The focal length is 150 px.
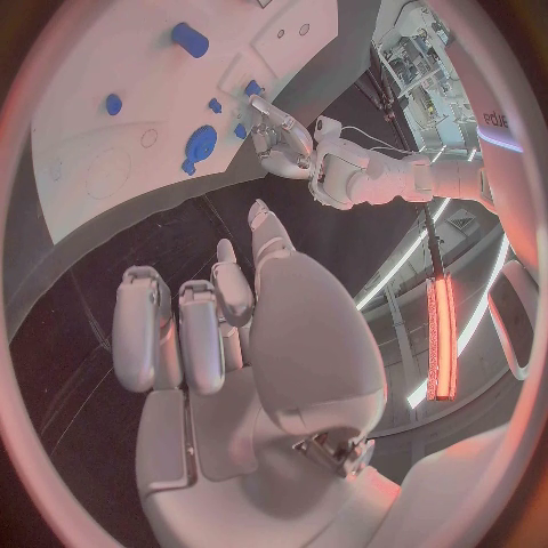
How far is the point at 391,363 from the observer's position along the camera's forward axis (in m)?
2.099

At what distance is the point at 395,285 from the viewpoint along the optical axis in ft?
7.956

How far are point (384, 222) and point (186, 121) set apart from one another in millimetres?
1339

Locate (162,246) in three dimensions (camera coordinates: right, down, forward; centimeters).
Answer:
(-52.7, -11.0, 65.2)

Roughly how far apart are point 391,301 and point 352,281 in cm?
178.6

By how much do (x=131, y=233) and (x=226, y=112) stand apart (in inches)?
24.59

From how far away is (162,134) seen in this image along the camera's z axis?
0.142 m

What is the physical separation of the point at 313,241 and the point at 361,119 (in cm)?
67.2

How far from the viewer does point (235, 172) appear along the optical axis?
18.18 inches

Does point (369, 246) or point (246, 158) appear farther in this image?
point (369, 246)

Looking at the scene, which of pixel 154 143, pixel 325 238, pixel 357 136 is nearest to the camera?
pixel 154 143

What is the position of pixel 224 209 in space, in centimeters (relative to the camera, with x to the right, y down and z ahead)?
(-24.8, -28.6, 80.8)

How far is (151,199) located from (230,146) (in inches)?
7.81

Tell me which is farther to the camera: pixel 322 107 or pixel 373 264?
pixel 373 264

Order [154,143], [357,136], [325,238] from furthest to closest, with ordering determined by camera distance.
[325,238] → [357,136] → [154,143]

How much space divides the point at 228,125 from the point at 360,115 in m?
0.720

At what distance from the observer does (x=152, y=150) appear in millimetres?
147

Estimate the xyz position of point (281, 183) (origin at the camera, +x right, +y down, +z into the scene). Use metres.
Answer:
(0.073, -0.422, 0.836)

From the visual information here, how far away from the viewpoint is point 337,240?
1.027m

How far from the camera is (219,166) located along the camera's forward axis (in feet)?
1.130

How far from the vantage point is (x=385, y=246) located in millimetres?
1087

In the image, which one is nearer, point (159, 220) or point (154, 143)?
point (154, 143)

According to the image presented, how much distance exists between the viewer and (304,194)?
2.884 ft
